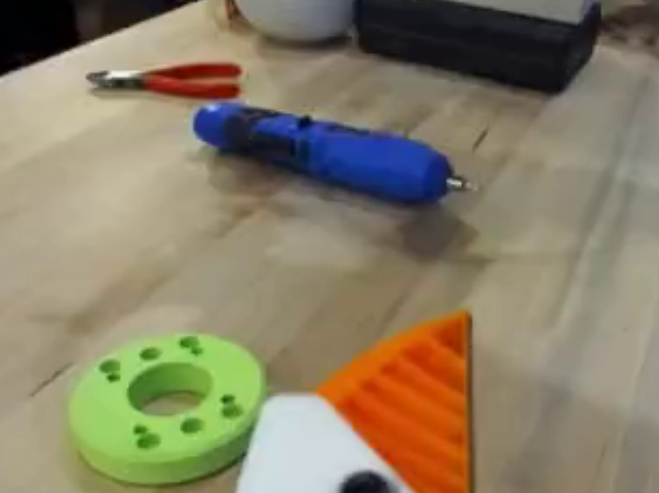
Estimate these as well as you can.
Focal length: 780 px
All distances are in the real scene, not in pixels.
<question>What is the Euclidean distance between the point at column 155, row 483 and the point at column 164, row 404?</question>
<answer>around 51 millimetres</answer>
<question>Find the distance between the point at column 155, row 483 and the camera.</question>
<answer>around 359 millimetres</answer>
<question>what's the real distance the point at column 250, row 286 to the point at column 89, row 1</question>
<answer>around 2102 millimetres</answer>
<question>Depth-wise, which is further back, the point at column 537, row 127 or the point at column 550, row 376?</question>
<answer>the point at column 537, row 127</answer>
<question>Guess how far the point at column 89, row 1 is from the lens.</question>
<answer>around 2382 millimetres</answer>
<question>the point at column 557, row 440 vs the point at column 250, row 286, which is further away</question>
<answer>the point at column 250, row 286</answer>
